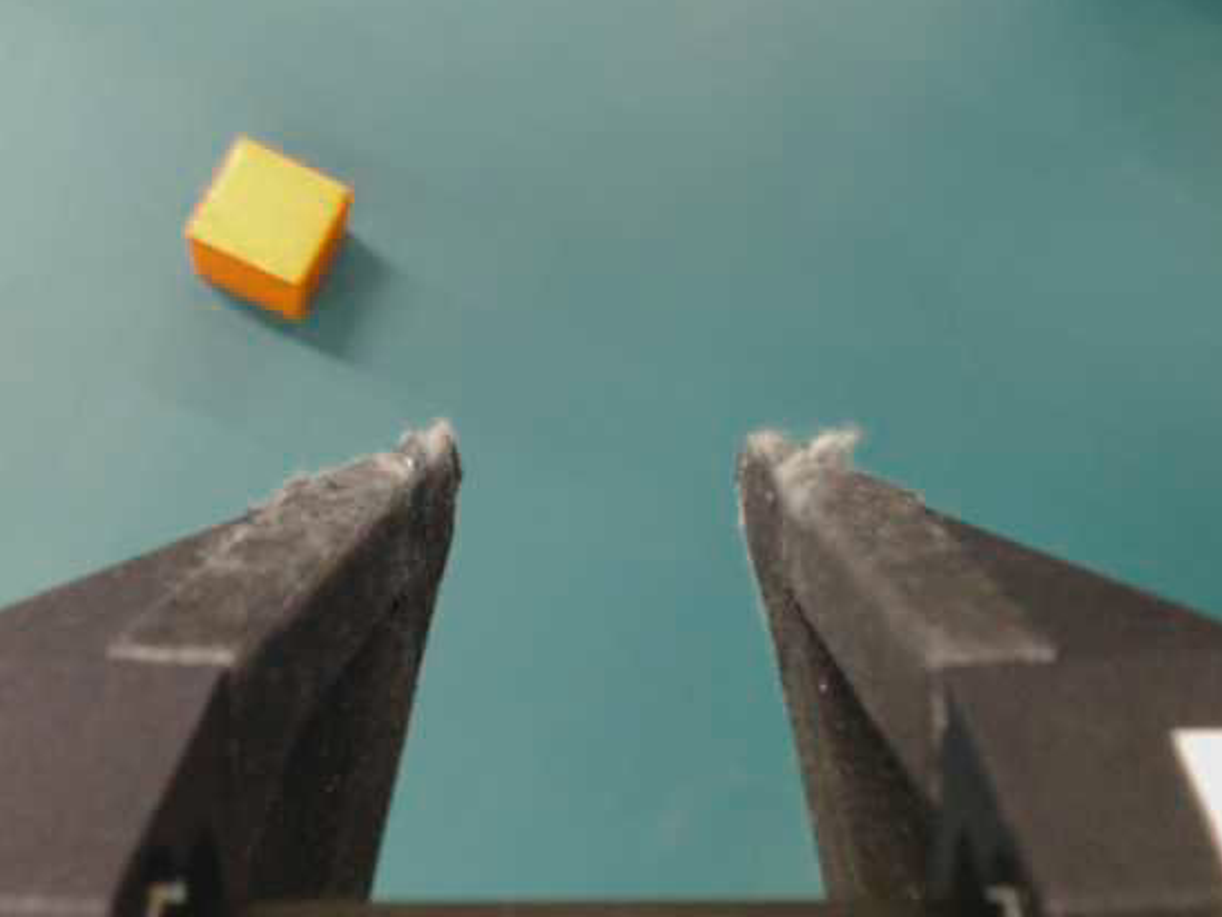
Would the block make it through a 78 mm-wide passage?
yes
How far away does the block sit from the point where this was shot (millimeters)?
300 mm
